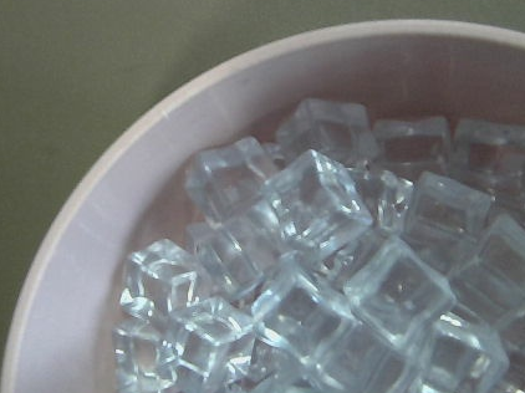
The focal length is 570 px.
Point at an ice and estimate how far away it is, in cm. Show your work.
Position in the image: (398, 294)
Edges: (366, 265), (430, 325)
Apparent span = √((430 - 366)² + (325 - 265)²) = 88 px
Actual span ≈ 2.6 cm
Distance = focal length · actual span / apparent span = 570 · 2.6 / 88 = 16.8 cm
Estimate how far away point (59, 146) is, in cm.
24.7
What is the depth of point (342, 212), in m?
0.174
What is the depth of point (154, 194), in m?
0.186
